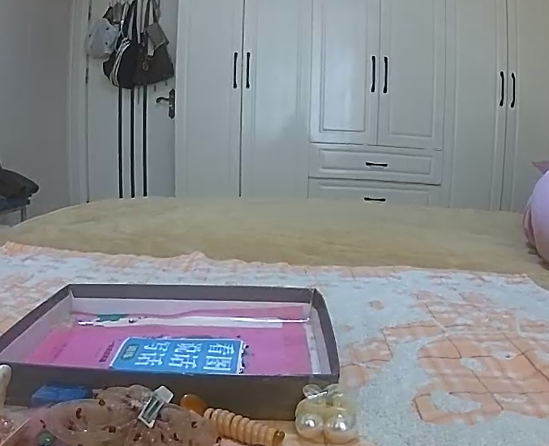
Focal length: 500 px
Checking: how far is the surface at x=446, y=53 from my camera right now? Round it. 109 inches.
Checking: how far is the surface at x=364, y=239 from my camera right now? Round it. 44 inches.
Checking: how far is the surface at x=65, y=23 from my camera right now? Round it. 131 inches.
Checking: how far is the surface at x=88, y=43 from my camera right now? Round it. 135 inches.
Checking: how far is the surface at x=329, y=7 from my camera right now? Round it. 110 inches.
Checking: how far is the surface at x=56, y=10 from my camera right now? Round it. 125 inches.
